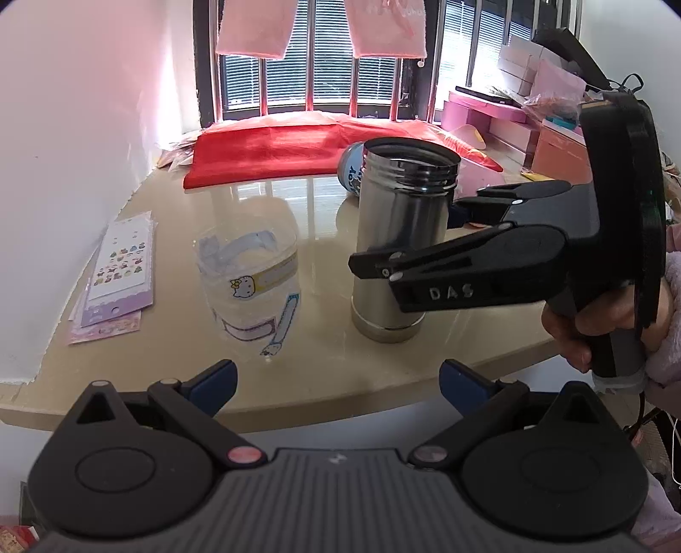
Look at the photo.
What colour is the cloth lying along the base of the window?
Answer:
The cloth along the base of the window is red.
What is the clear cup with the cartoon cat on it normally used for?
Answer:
It is normally used for holding drinks.
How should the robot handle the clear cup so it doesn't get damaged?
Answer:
It should grip the cup gently around its sides and keep it upright, since squeezing too hard could crack or deform it.
Would you say the spot at pixel (490, 298) or the table @ (324, 374) is farther from the camera? Answer in a sentence.
Answer:
Of the spot at pixel (490, 298) and the table @ (324, 374), the more distant from the viewpoint is the table @ (324, 374).
How far does the spot at pixel (264, 198) lie from the point of view of this shot? Answer in a sentence.
Answer:
In camera coordinates, the spot at pixel (264, 198) has a depth of 45.3 centimetres.
Find the depth of the spot at pixel (409, 273). Answer in a sentence.
Answer:
The distance between the lens and the spot at pixel (409, 273) is 14.8 centimetres.
